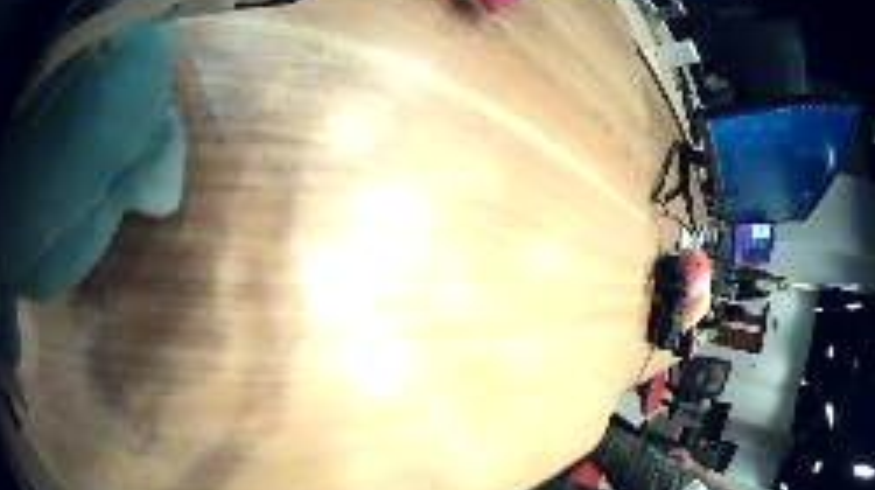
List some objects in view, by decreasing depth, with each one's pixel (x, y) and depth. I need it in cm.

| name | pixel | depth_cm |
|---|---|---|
| red chair | [649, 393] | 155.0 |
| red chair | [589, 474] | 92.3 |

